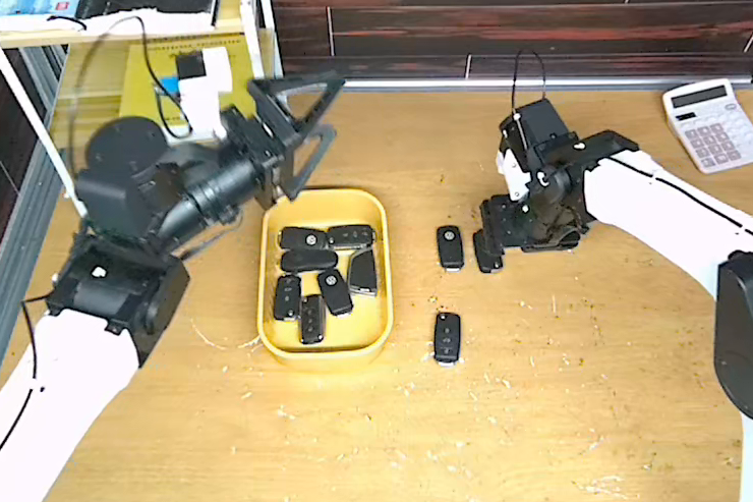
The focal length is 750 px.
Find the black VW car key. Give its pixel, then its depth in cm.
(337, 300), 97.5 cm
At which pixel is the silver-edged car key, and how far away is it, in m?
(311, 315), 0.954 m
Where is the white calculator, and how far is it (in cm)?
(712, 119), 115.5 cm
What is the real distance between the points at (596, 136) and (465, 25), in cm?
46.9
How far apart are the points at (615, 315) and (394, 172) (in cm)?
37.5
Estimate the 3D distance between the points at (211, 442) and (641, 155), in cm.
58.6
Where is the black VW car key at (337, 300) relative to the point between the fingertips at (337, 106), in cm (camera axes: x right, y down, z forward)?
-1.8, 23.1, 30.5
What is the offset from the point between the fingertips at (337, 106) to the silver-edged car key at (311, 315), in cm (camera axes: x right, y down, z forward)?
-4.9, 24.5, 28.5
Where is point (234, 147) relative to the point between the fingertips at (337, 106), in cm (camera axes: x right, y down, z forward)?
-8.1, 3.8, -5.6
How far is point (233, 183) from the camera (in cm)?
60.5
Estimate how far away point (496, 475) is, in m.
0.850
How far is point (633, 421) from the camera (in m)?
0.886
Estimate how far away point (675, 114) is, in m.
1.160
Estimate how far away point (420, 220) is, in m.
1.076
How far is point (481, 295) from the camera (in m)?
0.992
